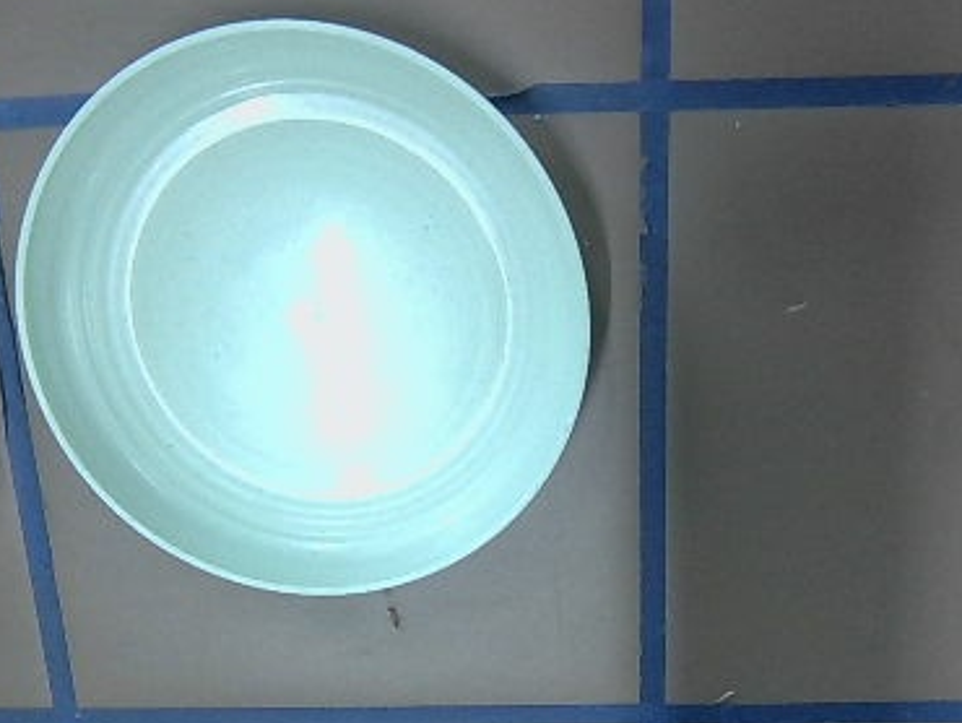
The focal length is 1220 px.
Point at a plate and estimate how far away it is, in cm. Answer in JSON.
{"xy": [302, 295], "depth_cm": 43.0}
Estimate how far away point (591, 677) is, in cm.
48.4
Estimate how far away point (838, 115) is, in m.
0.413
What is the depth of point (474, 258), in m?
0.424
